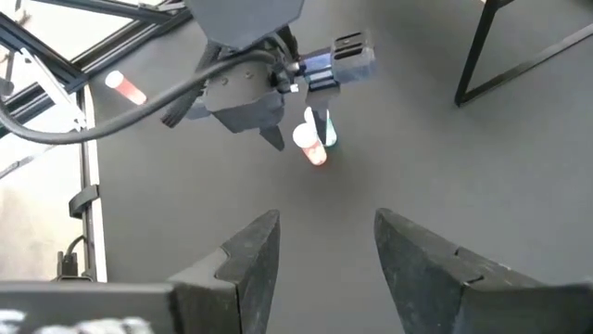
- distance camera to the spot at pixel 108,255: 41.4 centimetres
- camera range to the spot at pixel 135,130: 49.8 centimetres
- the spot at pixel 305,173/the spot at pixel 530,209 closer to camera: The spot at pixel 530,209
- Euclidean the spot at pixel 445,100–the spot at pixel 108,255: 48.7 centimetres
- camera depth of the spot at pixel 402,154: 34.3 centimetres
- the spot at pixel 499,44 depth: 35.9 centimetres
- lens-to-spot at pixel 445,100 distance: 35.2 centimetres
